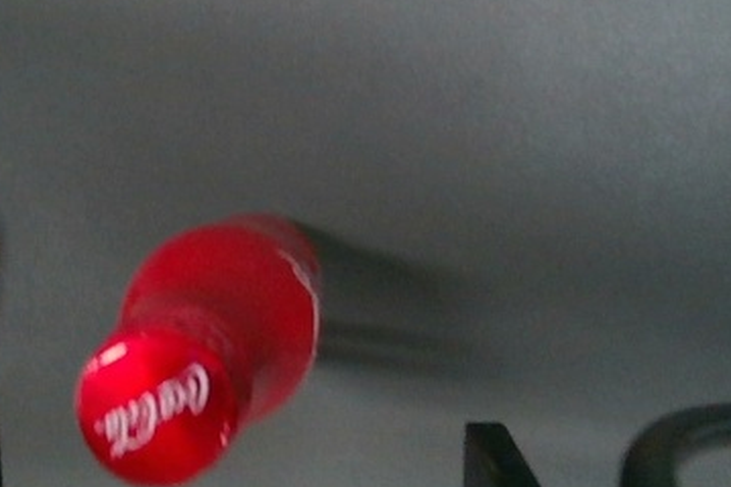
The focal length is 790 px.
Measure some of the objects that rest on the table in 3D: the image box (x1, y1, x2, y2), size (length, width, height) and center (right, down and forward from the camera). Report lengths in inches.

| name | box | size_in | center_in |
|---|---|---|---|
| red Coca-Cola bottle | [75, 216, 320, 485] | [1.6, 1.5, 7.3] | [-1.3, 0.5, 8.6] |

